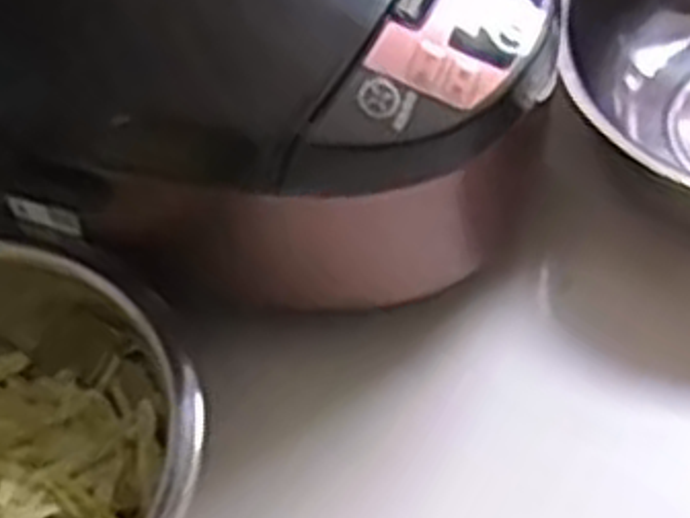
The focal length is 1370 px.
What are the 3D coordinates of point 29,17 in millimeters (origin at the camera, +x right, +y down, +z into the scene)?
(-147, -114, 657)

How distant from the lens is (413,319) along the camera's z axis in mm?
778

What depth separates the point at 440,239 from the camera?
75.0 centimetres

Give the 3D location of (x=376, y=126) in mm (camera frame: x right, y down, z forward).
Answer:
(15, -62, 641)

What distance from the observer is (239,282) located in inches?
30.79

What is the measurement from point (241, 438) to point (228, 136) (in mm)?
176

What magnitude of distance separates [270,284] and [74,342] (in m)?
0.117

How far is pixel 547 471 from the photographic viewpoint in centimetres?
74.2

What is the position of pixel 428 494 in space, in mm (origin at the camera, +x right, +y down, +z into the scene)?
(44, 125, 734)

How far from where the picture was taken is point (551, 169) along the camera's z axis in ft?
2.743

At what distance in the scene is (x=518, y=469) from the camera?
0.741 m

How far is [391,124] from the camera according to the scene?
641mm

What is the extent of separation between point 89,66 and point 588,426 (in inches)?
12.97

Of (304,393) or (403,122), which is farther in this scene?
(304,393)

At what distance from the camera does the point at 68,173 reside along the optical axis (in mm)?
684

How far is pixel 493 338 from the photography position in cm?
77.5

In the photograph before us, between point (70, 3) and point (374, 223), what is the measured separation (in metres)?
0.205

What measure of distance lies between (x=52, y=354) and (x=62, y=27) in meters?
0.222

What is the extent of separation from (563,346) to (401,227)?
4.66 inches

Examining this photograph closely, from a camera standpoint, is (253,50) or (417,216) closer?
(253,50)

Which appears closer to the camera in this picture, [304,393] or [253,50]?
[253,50]
